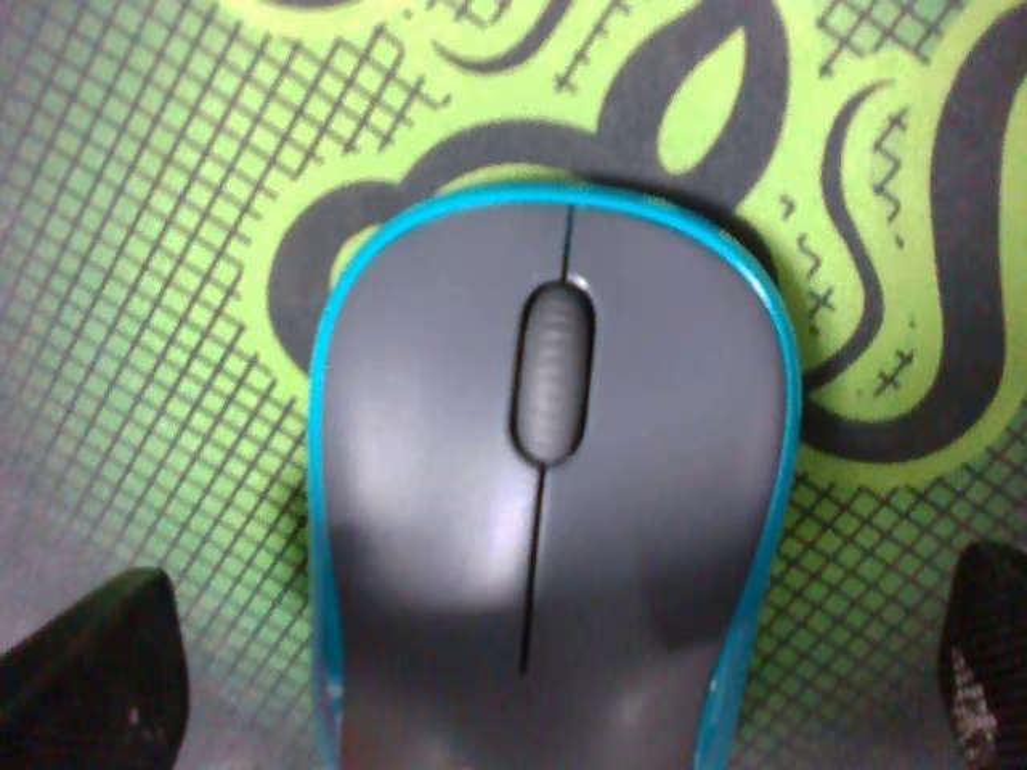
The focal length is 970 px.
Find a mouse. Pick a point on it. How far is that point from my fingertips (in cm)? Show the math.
Where the fingertips would meet: at (550, 627), depth ~ 12.4 cm
Mouse: at (557, 380), depth ~ 10.4 cm
Forward = object depth - fingertip depth = 10.4 - 12.4 = -2.0 cm
Right of the fingertips ~ 0.0 cm
Down from the fingertips ~ -3.1 cm
Straight-line distance = sqrt(forward**2 + right**2 + down**2) = sqrt((-2.0)**2 + 0.0**2 + (-3.1)**2) = 3.7 cm
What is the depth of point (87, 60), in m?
0.122
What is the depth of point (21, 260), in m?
0.132
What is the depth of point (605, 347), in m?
0.106
